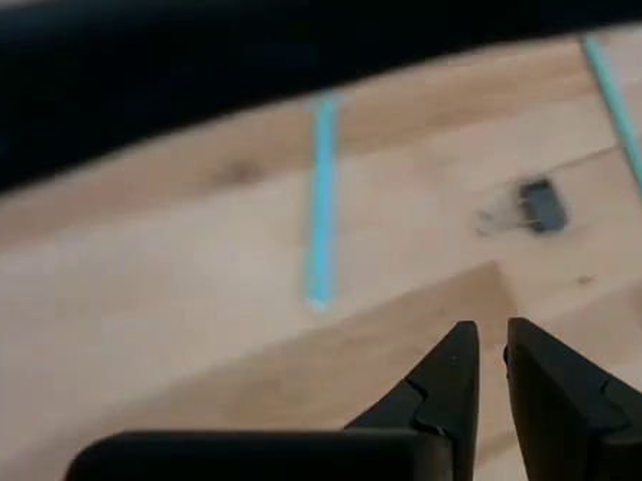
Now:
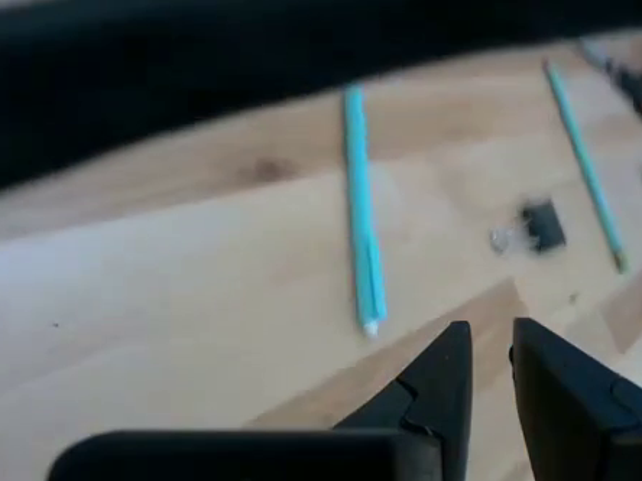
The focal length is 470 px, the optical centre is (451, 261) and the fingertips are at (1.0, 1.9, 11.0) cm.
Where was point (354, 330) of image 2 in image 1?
[299, 309]
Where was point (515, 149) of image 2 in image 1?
[521, 127]
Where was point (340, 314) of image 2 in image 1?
[286, 295]
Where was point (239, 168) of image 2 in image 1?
[214, 172]
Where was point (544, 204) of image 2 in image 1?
[539, 185]
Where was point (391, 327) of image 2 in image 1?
[342, 306]
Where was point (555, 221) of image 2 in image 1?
[555, 202]
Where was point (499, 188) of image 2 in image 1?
[494, 169]
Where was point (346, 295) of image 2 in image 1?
[295, 279]
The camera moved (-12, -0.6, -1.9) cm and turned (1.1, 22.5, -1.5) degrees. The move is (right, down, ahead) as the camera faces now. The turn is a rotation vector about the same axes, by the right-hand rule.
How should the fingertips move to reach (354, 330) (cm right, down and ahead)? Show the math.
Match in image 1: (299, 309)
Lens distortion: small
With the camera's turn undone = (299, 309) rotated by (-1.1, -22.5, 1.5) degrees = (48, 324)
Parallax in x = 48 - 354 = -306 px
Pixels from centre = 48 - 451 = -403 px
Depth = (focal length · move right - pixels from centre · move ahead) / parallax = (470 · (-12) - (-403) · (-1.9)) / (-306) = (-5640 - 765.7) / (-306) = -6405.7 / (-306) = 20.9 cm
Right of the camera = (x - centre x) · depth / focal length = (354 - 451) · 20.9 / 470 = -4.3 cm
Down from the camera = (y - centre y) · depth / focal length = (330 - 261) · 20.9 / 470 = 3.1 cm
Offset = (right, down, depth) - fingertips = (-4.3, 3.1, 20.9) - (1.0, 1.9, 11.0) = (-5.3, 1.2, 9.9) cm
Between the fingers? no
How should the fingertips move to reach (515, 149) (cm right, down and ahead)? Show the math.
Match in image 1: (521, 127)
Lens distortion: small
With the camera's turn undone = (521, 127) rotated by (-1.1, -22.5, 1.5) degrees = (337, 134)
Parallax in x = 337 - 515 = -178 px
Pixels from centre = 337 - 451 = -114 px
Depth = (focal length · move right - pixels from centre · move ahead) / parallax = (470 · (-12) - (-114) · (-1.9)) / (-178) = (-5640 - 216.6) / (-178) = -5856.6 / (-178) = 32.9 cm
Right of the camera = (x - centre x) · depth / focal length = (515 - 451) · 32.9 / 470 = 4.5 cm
Down from the camera = (y - centre y) · depth / focal length = (149 - 261) · 32.9 / 470 = -7.8 cm
Offset = (right, down, depth) - fingertips = (4.5, -7.8, 32.9) - (1.0, 1.9, 11.0) = (3.5, -9.7, 21.9) cm
Between the fingers? no
